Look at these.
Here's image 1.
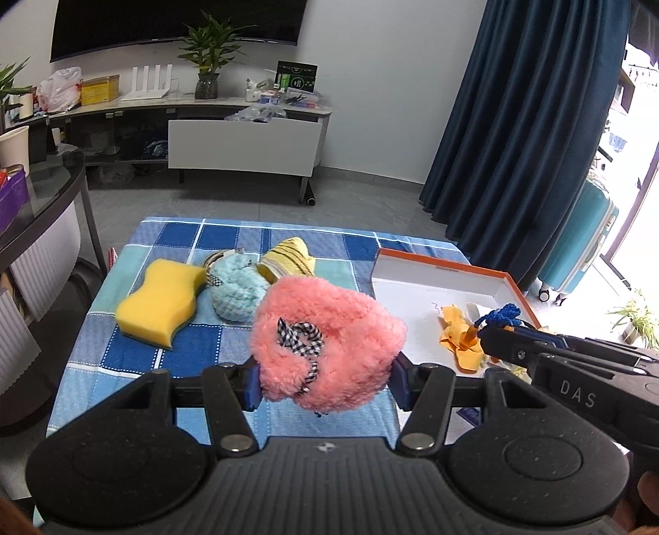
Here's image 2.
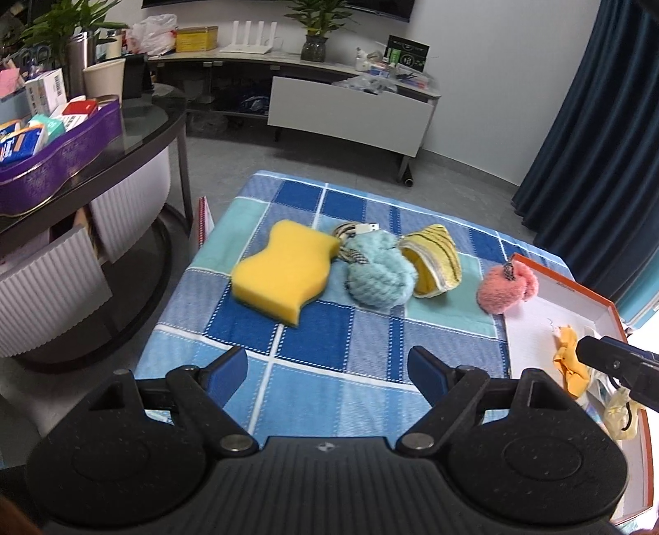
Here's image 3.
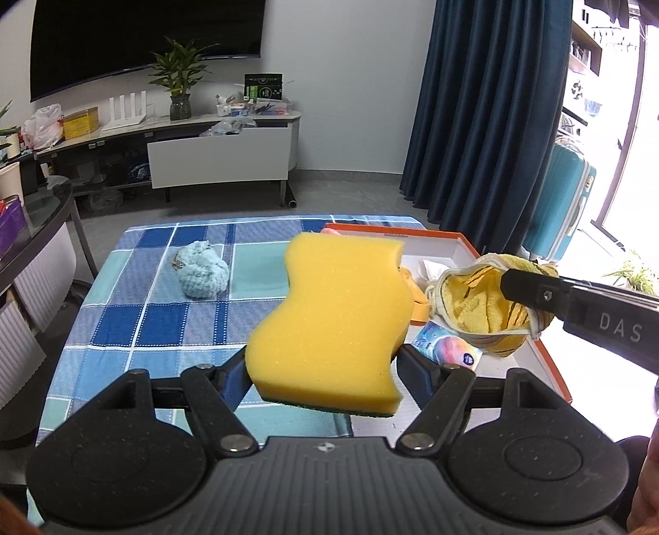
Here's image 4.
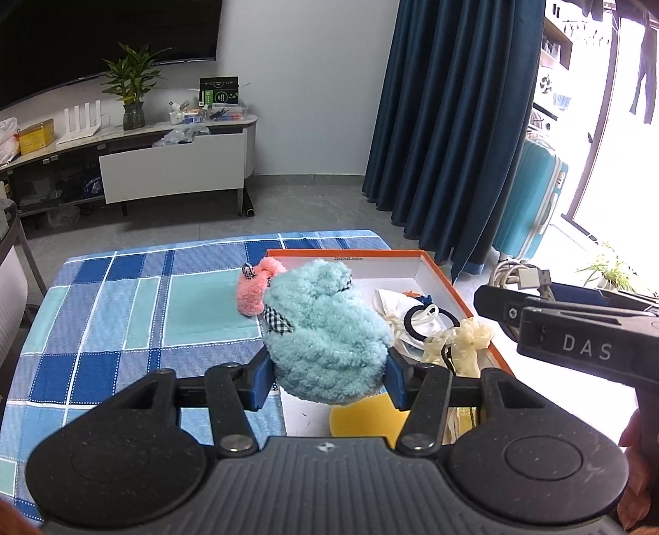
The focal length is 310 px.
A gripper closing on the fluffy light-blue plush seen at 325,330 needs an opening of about 4.8 cm.
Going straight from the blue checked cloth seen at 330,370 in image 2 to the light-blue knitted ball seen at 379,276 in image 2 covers 8.6 cm.
